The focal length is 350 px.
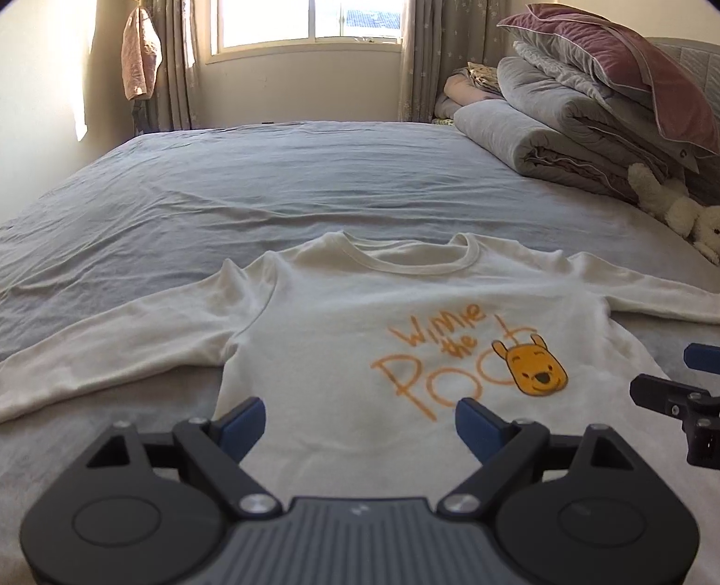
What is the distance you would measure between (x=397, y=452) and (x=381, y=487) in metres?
0.02

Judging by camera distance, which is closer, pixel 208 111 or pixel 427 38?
pixel 427 38

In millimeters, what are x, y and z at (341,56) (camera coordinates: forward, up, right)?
(2002, 1639, -129)

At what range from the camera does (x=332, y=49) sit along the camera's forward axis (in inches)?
77.63

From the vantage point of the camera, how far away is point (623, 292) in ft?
1.07

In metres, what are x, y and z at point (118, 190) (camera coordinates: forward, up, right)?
(0.635, 0.247, -0.550)

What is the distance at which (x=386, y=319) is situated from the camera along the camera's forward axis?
10.35 inches

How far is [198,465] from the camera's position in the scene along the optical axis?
6.7 cm

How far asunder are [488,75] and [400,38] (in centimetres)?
81.6

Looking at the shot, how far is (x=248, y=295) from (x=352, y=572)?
26.7cm

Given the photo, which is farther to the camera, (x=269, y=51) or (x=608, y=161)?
(x=269, y=51)

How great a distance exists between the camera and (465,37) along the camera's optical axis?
1876 millimetres

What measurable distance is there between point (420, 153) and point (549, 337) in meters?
0.67

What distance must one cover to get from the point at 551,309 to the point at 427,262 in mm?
128

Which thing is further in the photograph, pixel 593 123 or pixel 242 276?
pixel 593 123

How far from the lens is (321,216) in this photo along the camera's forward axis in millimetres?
440

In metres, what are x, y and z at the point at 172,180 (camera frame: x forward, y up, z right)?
(0.641, 0.246, -0.397)

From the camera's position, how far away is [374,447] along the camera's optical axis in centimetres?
17.5

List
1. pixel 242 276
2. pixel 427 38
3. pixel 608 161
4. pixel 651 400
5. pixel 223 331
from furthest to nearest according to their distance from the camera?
1. pixel 427 38
2. pixel 608 161
3. pixel 242 276
4. pixel 223 331
5. pixel 651 400

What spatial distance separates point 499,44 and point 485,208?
2.31 metres

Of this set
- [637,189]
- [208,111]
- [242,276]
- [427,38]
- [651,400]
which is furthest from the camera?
[208,111]

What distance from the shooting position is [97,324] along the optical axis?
0.818 feet

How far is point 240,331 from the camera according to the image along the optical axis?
0.802 feet
